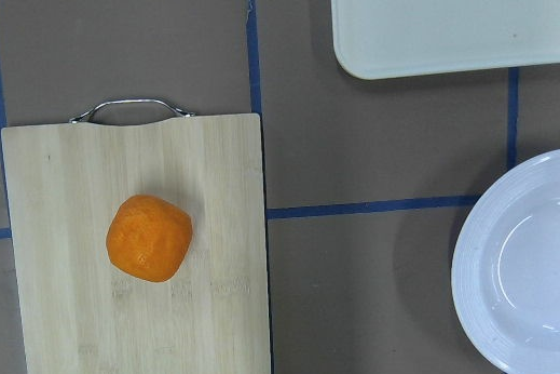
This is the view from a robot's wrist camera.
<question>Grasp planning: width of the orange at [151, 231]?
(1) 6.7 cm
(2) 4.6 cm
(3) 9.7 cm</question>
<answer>1</answer>
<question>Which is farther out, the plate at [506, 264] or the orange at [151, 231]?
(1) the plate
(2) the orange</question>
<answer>1</answer>
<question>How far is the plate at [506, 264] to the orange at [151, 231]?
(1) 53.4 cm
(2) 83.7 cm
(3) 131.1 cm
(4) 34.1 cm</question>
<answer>4</answer>
